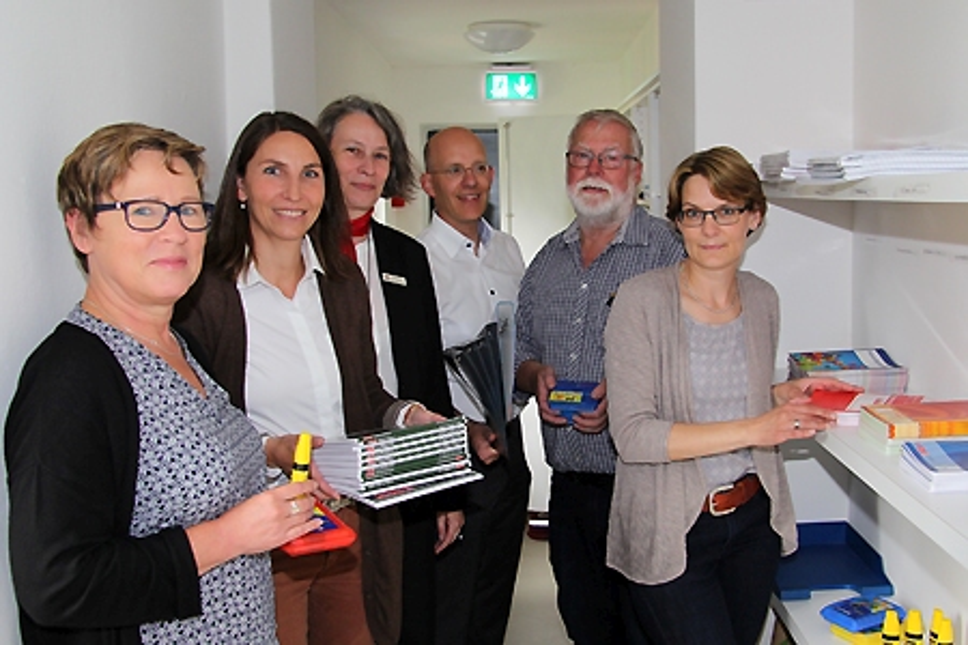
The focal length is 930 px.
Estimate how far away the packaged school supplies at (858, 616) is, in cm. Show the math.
Edge pixels: (821, 616), (905, 610)
Physical size ≈ 20.3 cm
Apparent size = sqrt((905 - 821)^2 + (616 - 610)^2) = 84 px
Distance = focal length * physical size / apparent size = 930 * 20.3 / 84 = 224.8 cm
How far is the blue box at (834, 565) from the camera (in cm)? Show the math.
Edge pixels: (775, 591), (893, 587)
Physical size ≈ 32.2 cm
Apparent size = sqrt((893 - 775)^2 + (591 - 587)^2) = 118 px
Distance = focal length * physical size / apparent size = 930 * 32.2 / 118 = 253.8 cm
